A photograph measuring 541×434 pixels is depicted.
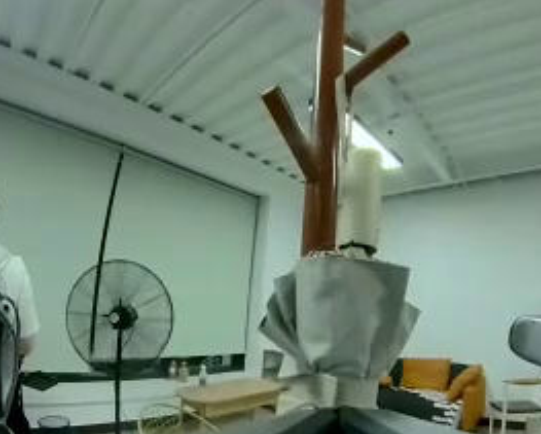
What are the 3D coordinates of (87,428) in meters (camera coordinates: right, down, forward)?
(-2.921, 3.027, 3.891)

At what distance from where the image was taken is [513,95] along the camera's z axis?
3597 millimetres

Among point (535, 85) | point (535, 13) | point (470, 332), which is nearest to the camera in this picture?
point (535, 13)

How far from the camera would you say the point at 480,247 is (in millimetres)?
5008

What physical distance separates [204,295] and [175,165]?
8.808 feet

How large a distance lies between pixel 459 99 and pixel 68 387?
7.729m

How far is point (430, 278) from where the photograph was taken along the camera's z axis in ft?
18.370

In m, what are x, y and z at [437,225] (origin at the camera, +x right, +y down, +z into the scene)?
(3.418, 0.110, 5.816)

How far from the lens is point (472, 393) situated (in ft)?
11.534

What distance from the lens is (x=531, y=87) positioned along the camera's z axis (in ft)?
10.949

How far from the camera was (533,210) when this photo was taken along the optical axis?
440.5cm

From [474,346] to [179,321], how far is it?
18.900ft

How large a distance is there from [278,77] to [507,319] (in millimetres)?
5563

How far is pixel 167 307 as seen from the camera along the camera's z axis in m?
3.966

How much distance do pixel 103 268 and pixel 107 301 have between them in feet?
1.609

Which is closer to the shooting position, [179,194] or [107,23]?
[107,23]

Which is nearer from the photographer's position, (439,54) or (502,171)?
(439,54)

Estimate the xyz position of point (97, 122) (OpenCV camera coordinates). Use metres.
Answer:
(-2.894, -1.593, 5.046)

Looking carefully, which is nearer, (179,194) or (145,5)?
(145,5)

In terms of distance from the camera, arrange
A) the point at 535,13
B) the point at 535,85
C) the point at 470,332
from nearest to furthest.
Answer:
1. the point at 535,13
2. the point at 535,85
3. the point at 470,332

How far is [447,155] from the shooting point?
5413 millimetres

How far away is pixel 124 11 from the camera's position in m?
3.464

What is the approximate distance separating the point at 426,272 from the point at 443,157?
7.745 feet
